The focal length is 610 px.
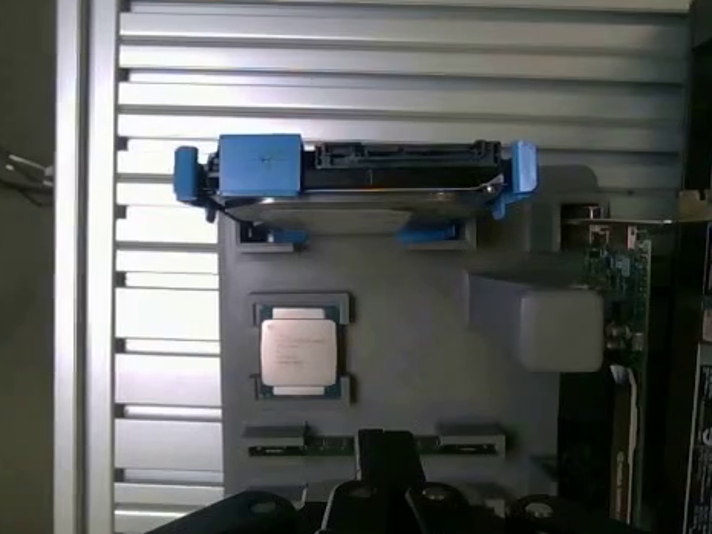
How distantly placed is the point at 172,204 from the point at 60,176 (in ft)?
0.22

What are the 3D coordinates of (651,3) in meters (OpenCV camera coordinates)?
(0.170, -0.152, 0.355)

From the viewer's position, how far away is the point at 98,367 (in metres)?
0.35

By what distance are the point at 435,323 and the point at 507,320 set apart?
112mm

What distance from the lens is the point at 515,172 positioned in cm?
19.1

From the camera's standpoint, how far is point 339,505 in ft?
0.34

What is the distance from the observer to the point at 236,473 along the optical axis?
1.145 feet

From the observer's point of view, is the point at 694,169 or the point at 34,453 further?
the point at 34,453

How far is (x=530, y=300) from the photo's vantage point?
8.45 inches

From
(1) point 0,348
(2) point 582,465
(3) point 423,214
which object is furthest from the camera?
(1) point 0,348

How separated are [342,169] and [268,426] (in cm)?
20.0

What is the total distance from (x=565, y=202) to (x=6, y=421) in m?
1.22

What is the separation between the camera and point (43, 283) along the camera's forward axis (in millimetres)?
1152

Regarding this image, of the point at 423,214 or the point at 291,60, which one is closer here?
the point at 423,214

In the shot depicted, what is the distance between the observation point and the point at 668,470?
351 mm

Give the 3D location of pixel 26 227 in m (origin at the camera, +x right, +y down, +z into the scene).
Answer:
(-0.644, -0.078, 1.149)

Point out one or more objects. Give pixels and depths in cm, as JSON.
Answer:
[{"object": "cpu", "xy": [297, 351], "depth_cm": 33.5}]

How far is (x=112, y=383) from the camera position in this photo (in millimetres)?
356
